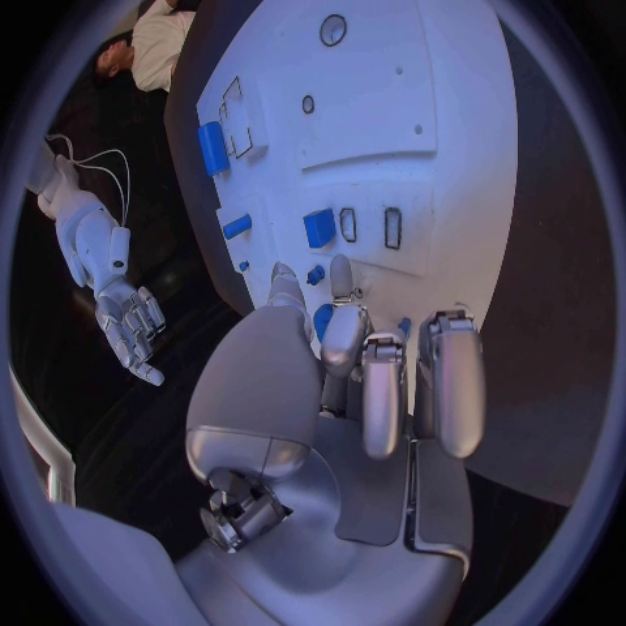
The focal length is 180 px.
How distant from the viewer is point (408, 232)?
109 mm

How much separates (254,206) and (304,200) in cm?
8.3

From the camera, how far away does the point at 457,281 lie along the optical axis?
10.3 cm

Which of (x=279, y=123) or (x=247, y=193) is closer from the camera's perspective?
(x=279, y=123)

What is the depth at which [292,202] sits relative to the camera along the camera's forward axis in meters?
0.16

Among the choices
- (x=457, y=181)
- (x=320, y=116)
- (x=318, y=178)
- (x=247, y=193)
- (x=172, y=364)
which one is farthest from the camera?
(x=172, y=364)

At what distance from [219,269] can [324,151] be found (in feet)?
1.34

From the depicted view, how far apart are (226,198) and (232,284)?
0.20 meters

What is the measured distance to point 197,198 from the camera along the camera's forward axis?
0.33 meters

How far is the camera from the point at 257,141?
135 millimetres

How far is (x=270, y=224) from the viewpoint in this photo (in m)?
0.20

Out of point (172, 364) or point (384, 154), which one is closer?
point (384, 154)

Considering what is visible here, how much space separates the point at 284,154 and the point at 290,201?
0.04m

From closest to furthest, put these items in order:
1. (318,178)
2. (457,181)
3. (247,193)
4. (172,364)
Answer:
(457,181), (318,178), (247,193), (172,364)

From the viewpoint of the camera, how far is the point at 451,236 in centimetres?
9.3

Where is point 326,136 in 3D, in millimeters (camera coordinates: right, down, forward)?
(7, -104, 105)

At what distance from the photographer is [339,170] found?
0.12m

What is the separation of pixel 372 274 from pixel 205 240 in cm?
44.5

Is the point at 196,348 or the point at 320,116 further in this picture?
the point at 196,348

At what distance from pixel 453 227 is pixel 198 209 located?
48.6 centimetres

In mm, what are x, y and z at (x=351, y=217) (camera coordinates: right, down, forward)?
(27, -61, 130)

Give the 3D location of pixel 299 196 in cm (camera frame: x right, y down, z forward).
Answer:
(-1.7, -9.0, 15.5)

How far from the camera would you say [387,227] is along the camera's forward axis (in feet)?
0.38
